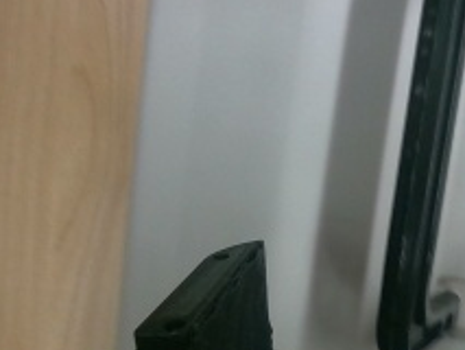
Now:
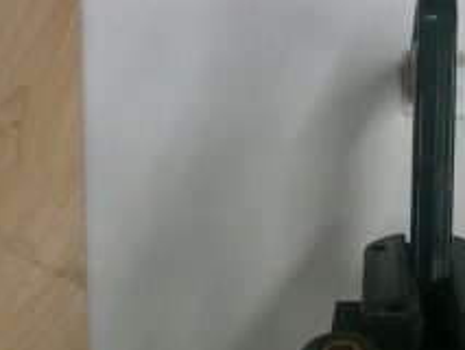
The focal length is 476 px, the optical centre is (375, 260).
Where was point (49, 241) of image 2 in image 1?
out of view
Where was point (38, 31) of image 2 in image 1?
out of view
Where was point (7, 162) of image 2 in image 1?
out of view
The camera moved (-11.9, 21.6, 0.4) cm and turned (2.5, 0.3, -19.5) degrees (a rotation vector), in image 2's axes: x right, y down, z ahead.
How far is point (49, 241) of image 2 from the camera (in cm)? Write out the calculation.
Match in image 1: out of view, so can't triangulate
Estimated depth ≈ 27.6 cm
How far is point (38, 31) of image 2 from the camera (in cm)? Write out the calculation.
Match in image 1: out of view, so can't triangulate
Estimated depth ≈ 26.7 cm
